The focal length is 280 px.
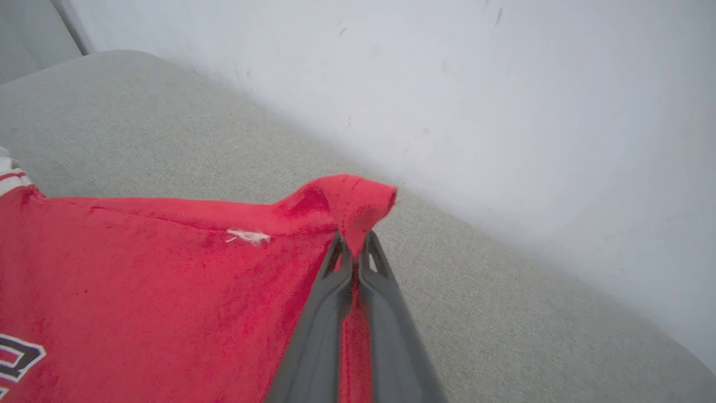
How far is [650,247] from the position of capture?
32.0 centimetres

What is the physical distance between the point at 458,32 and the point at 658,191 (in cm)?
27.0

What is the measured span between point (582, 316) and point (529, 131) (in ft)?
0.699

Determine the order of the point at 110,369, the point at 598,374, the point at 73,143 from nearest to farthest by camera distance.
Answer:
1. the point at 110,369
2. the point at 598,374
3. the point at 73,143

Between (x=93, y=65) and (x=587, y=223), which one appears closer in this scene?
(x=587, y=223)

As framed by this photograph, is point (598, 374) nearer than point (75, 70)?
Yes

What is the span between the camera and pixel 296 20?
1.179 ft

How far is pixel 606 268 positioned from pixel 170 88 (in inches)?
28.17

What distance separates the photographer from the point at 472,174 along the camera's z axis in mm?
389

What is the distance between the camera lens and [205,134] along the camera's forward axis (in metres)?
0.379

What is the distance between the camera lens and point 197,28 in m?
0.464

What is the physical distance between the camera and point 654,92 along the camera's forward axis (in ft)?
0.745

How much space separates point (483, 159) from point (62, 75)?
68.5cm

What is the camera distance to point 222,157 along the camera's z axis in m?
0.353

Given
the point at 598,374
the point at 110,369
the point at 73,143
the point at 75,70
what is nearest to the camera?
the point at 110,369

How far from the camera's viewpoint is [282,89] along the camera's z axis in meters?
0.463

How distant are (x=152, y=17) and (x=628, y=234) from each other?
84.0 cm

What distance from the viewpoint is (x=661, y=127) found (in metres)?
0.241

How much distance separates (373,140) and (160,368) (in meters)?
0.370

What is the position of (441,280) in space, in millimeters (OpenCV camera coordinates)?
(88, 85, 291)

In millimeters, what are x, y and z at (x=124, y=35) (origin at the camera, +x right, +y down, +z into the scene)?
(-522, -368, 584)

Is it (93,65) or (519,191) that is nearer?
(519,191)

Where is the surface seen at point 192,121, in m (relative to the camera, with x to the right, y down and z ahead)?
(-0.240, -0.115, 0.393)
